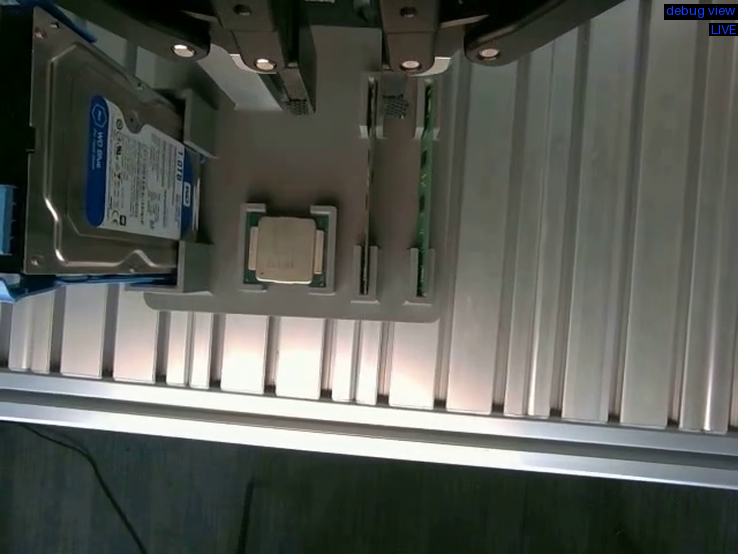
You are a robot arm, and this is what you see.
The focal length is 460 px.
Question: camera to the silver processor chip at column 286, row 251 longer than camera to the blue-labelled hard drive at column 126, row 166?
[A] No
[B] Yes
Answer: B

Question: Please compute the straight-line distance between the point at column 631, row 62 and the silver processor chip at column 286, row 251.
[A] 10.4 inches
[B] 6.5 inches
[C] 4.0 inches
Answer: A

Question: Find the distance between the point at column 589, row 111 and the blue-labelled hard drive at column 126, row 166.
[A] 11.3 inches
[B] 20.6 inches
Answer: A

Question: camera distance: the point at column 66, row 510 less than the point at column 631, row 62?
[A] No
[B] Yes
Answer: A

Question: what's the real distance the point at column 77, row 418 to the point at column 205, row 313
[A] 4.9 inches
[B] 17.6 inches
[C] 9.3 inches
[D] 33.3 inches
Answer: A

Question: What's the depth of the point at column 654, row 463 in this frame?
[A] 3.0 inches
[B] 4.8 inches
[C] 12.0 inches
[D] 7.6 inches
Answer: C

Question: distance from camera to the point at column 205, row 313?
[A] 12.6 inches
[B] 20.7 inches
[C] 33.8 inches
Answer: A

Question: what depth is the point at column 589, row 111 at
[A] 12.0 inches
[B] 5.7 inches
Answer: A

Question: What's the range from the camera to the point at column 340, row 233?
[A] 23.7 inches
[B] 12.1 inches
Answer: B

